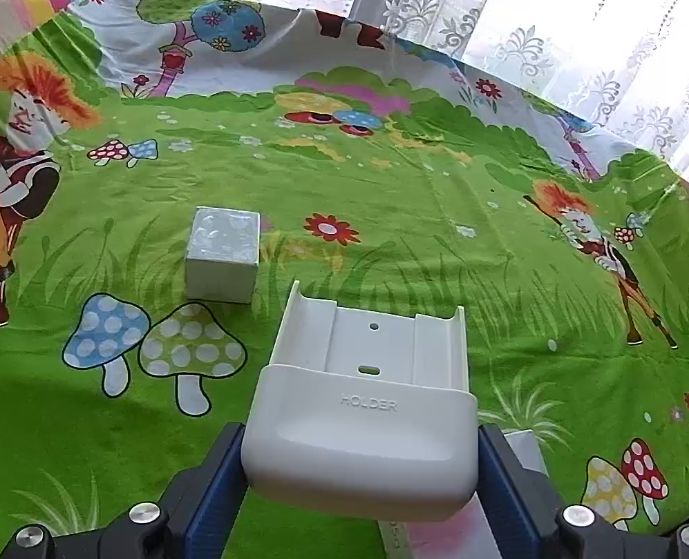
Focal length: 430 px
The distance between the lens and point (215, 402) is 201 mm.
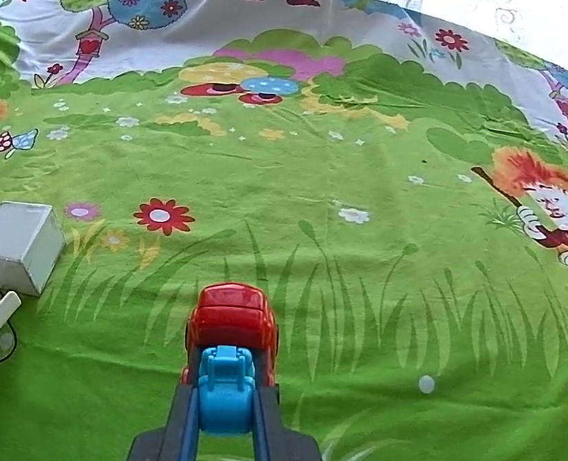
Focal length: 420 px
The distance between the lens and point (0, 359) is 185 mm.
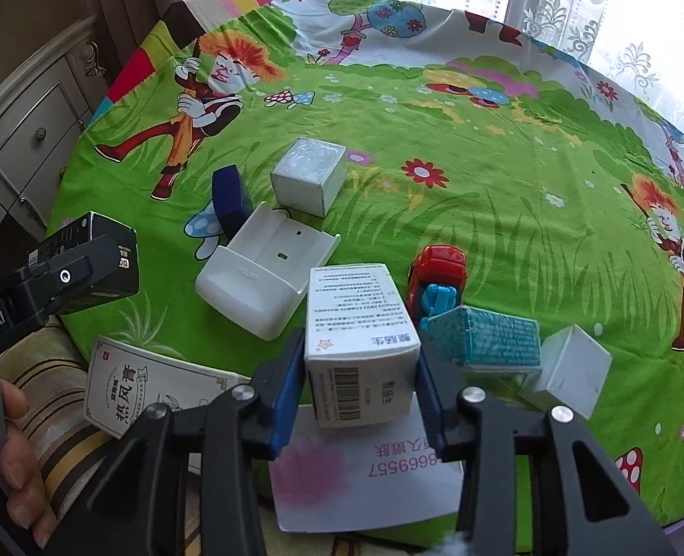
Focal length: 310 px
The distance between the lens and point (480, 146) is 255 mm.
